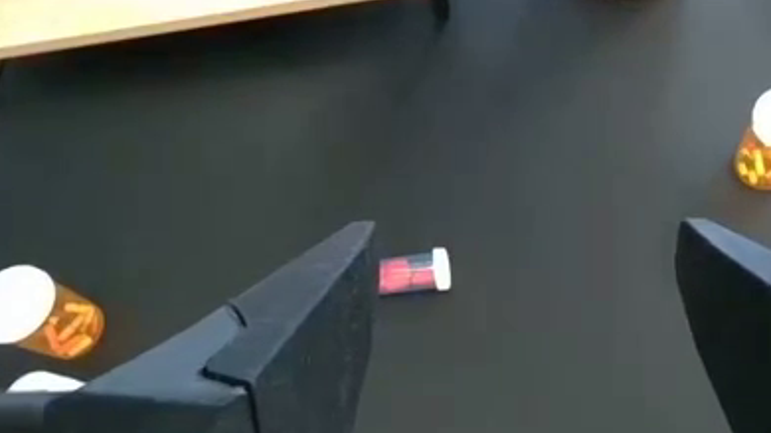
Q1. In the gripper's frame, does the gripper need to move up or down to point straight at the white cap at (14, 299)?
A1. down

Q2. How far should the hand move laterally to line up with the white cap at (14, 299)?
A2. 29 cm to the left

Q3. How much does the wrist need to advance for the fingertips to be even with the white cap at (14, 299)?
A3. about 22 cm

